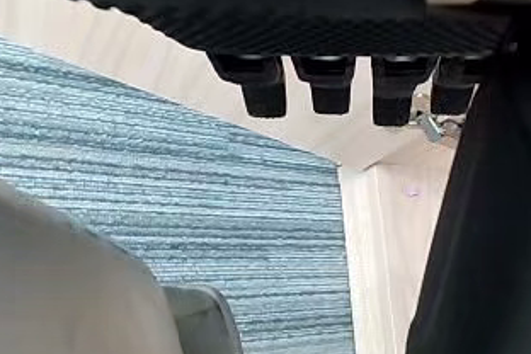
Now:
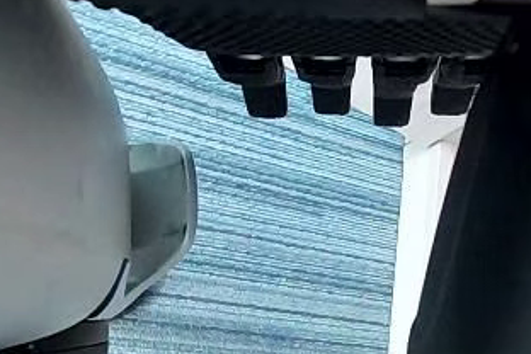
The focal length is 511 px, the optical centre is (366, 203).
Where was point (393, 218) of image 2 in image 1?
[340, 245]
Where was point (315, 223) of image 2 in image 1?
[262, 268]
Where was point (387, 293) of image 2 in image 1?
[347, 323]
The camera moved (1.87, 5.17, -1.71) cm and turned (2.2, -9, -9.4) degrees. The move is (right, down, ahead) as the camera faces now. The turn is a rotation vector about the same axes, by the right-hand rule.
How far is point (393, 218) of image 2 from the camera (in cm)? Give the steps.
In image 1: (340, 245)
Lens distortion: small
With the camera's turn undone = (340, 245) rotated by (-2.2, 9, 9.4) degrees = (412, 267)
Shift in y = 267 − 218 = 49 px
Pixels from centre = 267 − 203 = 64 px
Depth = (focal length × move down − pixels from centre × move ahead) ÷ shift = (511 × 5.17 − 64 × (-1.71)) ÷ 49 = (2641.87 − (-109.44)) ÷ 49 = 2751.31 ÷ 49 = 56.1 cm
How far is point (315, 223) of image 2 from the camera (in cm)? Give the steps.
In image 1: (262, 268)
Lens distortion: small
With the camera's turn undone = (262, 268) rotated by (-2.2, 9, 9.4) degrees = (332, 275)
Shift in y = 275 − 223 = 52 px
Pixels from centre = 275 − 203 = 72 px
Depth = (focal length × move down − pixels from centre × move ahead) ÷ shift = (511 × 5.17 − 72 × (-1.71)) ÷ 52 = (2641.87 − (-123.12)) ÷ 52 = 2764.99 ÷ 52 = 53.2 cm
